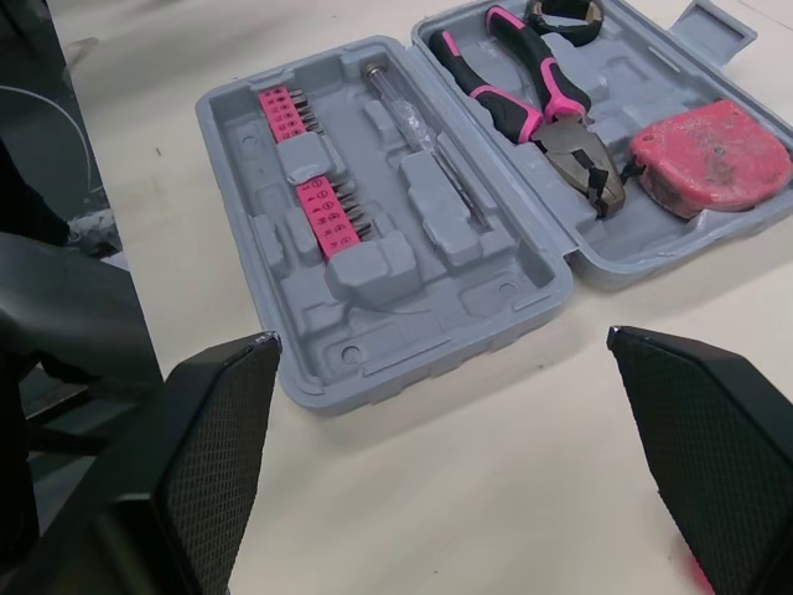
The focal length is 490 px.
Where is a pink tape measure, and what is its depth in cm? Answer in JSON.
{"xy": [713, 154], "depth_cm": 20.7}
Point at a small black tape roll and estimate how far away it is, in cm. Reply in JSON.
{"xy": [570, 34], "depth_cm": 27.2}
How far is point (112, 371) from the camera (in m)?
0.379
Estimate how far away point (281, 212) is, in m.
0.229
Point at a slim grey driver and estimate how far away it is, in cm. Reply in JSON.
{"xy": [409, 118], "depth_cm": 24.6}
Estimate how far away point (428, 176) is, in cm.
22.3
